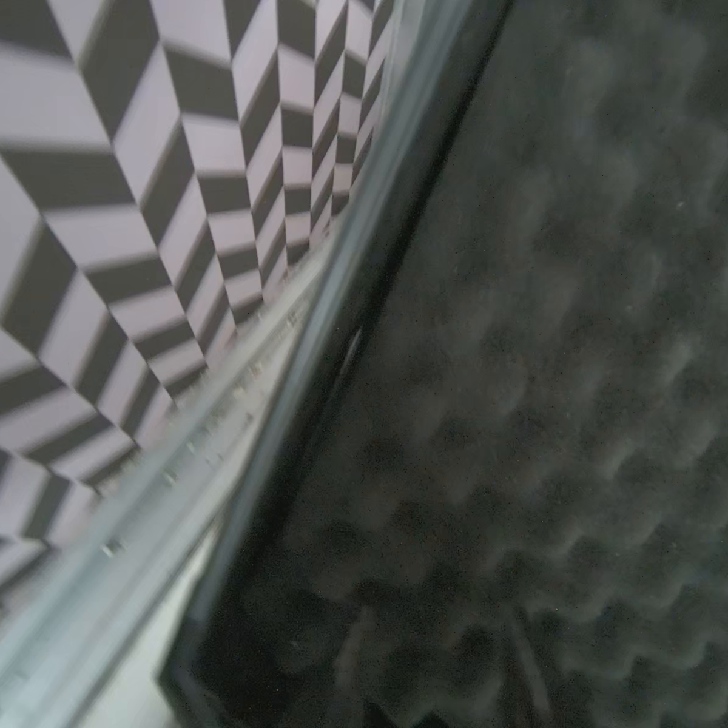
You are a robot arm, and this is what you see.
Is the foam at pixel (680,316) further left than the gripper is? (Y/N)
N.

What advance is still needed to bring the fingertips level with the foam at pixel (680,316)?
3.4 cm or so.

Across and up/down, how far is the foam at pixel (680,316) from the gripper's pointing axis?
You'd move 7.1 cm right and 5.3 cm up.

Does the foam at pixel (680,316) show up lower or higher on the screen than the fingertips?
In the photo, the foam at pixel (680,316) appears higher than the fingertips.

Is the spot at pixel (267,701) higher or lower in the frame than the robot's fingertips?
The spot at pixel (267,701) is lower in the frame.

